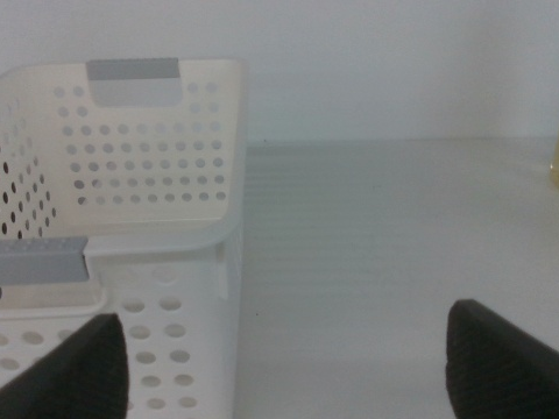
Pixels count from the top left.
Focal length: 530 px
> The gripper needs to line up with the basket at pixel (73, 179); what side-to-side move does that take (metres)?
Left 0.18 meters
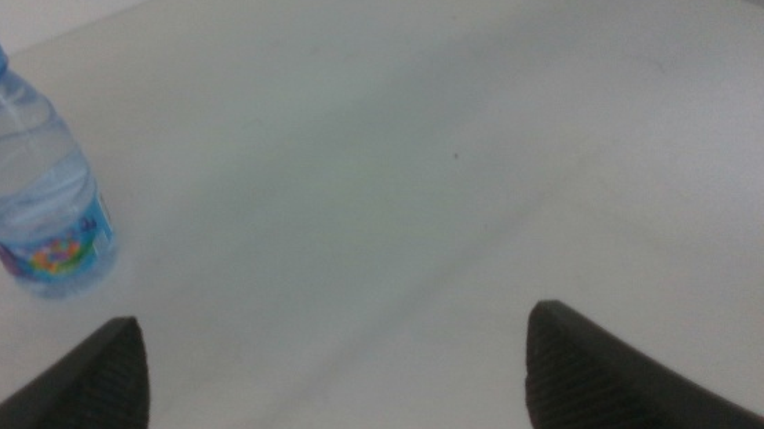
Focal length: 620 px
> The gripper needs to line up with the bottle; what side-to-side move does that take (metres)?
Left 0.16 meters
